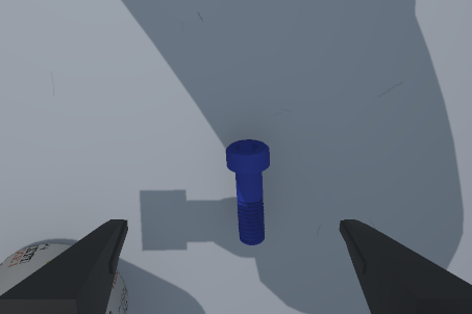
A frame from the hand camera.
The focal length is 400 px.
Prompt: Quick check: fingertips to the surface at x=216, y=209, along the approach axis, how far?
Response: 2.7 cm

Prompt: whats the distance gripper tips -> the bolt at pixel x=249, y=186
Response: 1.8 cm

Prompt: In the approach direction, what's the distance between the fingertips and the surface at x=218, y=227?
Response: 2.7 cm

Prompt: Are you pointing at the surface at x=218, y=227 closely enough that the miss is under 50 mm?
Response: yes

